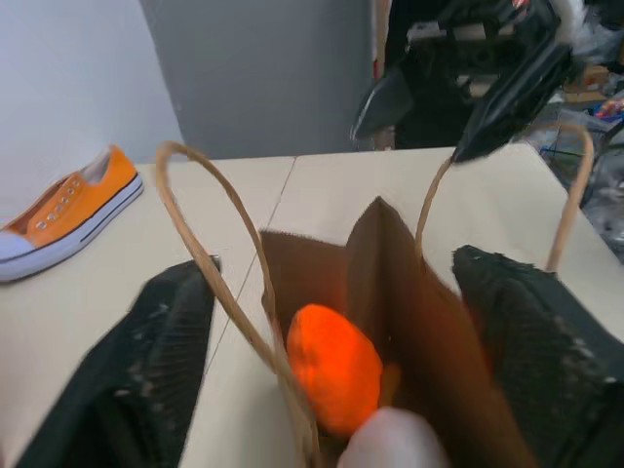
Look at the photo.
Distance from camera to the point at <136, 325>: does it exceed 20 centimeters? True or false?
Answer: False.
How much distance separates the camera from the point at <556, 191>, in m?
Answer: Approximately 0.459 meters.
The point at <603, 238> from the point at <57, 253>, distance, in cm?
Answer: Approximately 61.6 centimeters.
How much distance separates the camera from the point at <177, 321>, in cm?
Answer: Approximately 7.1 centimeters.
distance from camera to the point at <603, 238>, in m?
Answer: Approximately 0.387 meters.
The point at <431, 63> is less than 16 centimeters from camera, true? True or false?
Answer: False.
